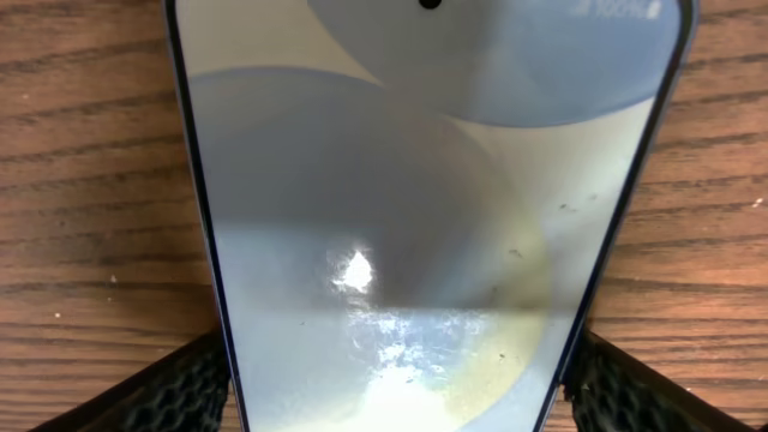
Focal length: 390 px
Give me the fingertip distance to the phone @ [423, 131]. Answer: roughly 2.2 inches
